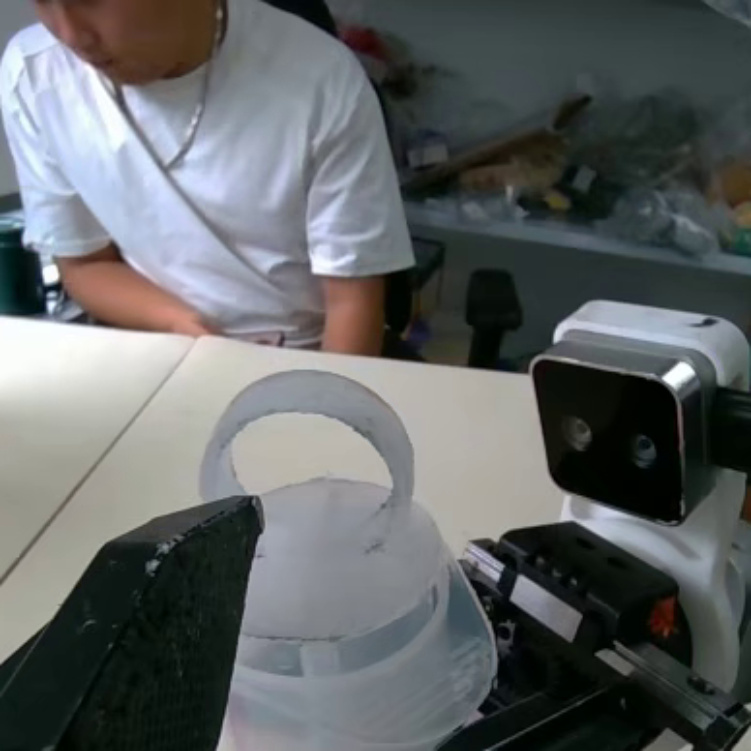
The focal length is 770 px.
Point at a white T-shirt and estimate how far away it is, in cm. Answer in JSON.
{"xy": [200, 177], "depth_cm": 85.7}
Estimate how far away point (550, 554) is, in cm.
18.4
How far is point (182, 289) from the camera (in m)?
0.913
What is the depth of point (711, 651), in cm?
19.5
